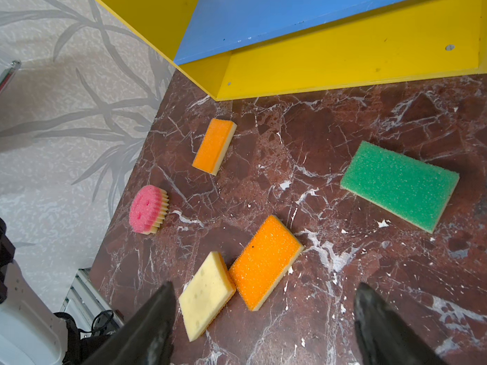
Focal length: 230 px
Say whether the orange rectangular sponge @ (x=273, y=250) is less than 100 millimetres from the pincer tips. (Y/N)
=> N
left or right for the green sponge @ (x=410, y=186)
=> right
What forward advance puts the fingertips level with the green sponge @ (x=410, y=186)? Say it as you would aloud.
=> one hundred seventy-six millimetres
